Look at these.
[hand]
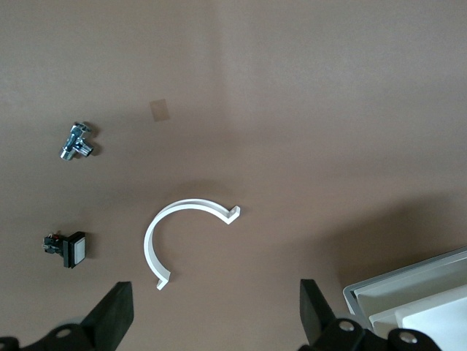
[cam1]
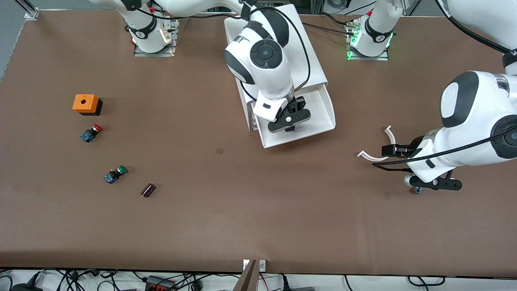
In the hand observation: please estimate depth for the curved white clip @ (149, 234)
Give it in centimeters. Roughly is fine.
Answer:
45
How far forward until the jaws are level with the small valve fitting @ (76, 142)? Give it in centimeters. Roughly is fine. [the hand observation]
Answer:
25
